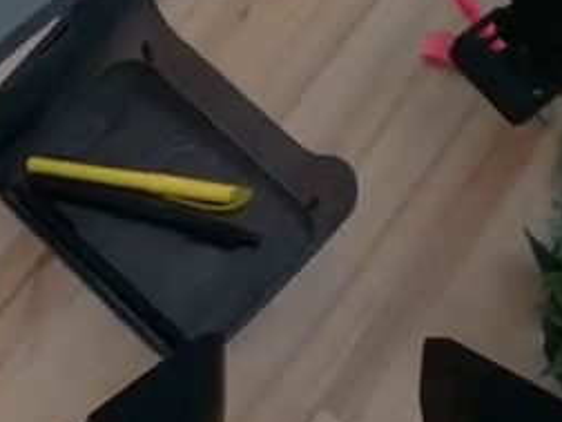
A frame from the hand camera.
> Calculate the distance from the yellow pen near column 137, row 181 to the point at column 275, row 97.
[A] 0.19 meters [B] 0.03 meters [C] 0.06 meters [D] 0.11 meters
D
> Calculate the distance from the point at column 400, row 282 to the point at column 166, row 77.
[A] 0.20 meters [B] 0.04 meters [C] 0.09 meters [D] 0.42 meters
A
> Calculate the distance from the point at column 32, row 394 to the point at column 279, row 224.
[A] 0.18 meters [B] 0.06 meters [C] 0.10 meters
A
